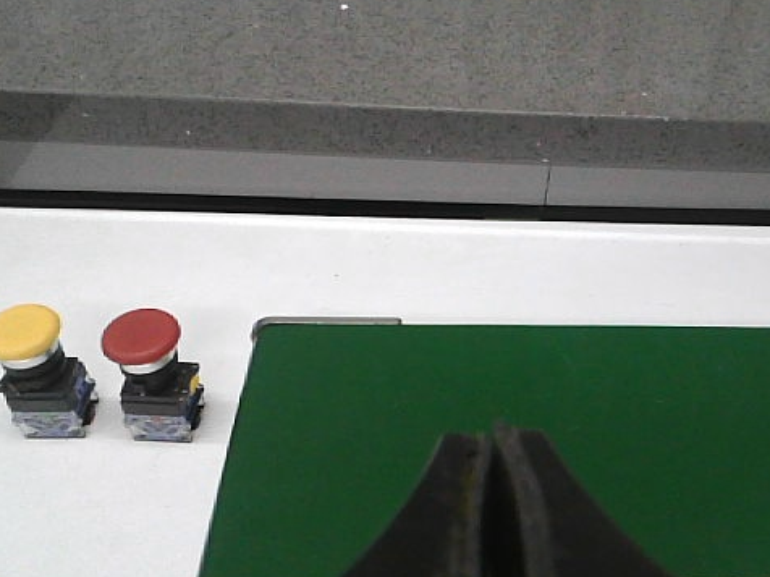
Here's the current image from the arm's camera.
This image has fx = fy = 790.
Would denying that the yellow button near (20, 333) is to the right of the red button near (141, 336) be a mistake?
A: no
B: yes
A
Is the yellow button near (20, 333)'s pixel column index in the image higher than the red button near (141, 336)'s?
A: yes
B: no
B
